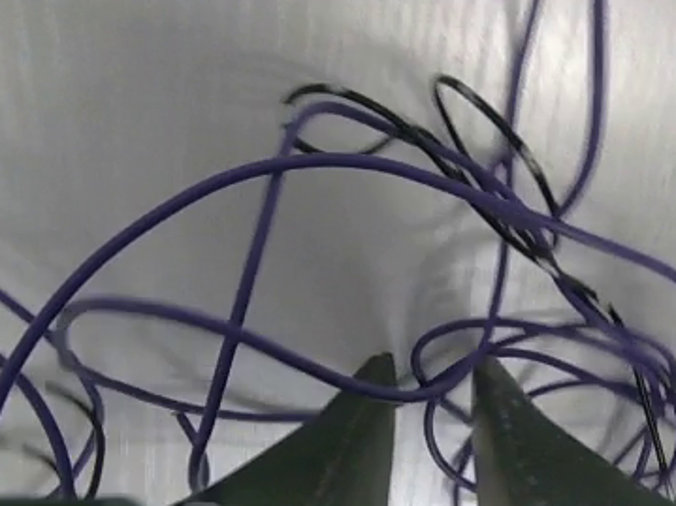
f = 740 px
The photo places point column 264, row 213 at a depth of 138 millimetres.
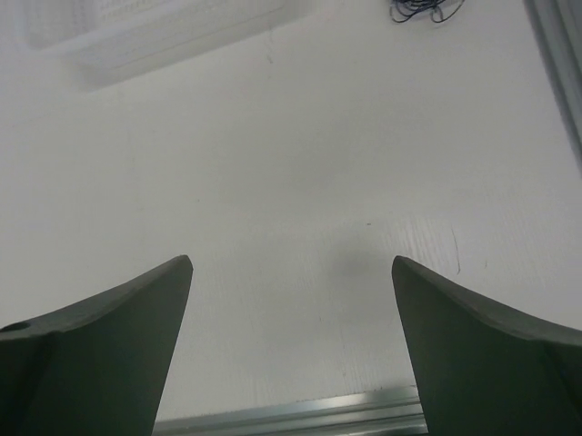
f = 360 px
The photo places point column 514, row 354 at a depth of 67 millimetres.
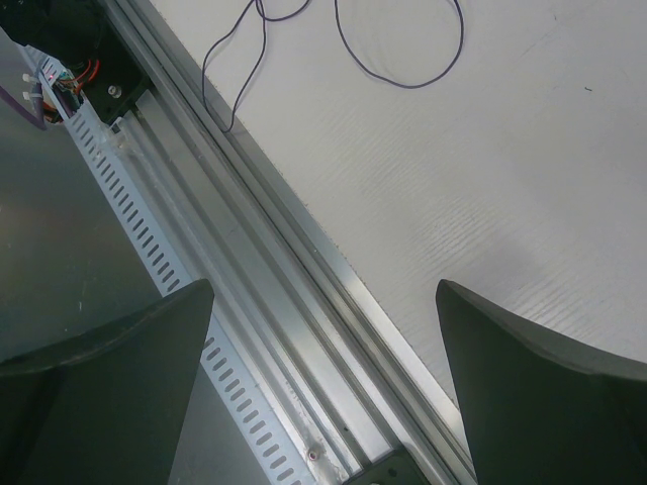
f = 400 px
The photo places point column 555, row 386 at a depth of 73 millimetres.
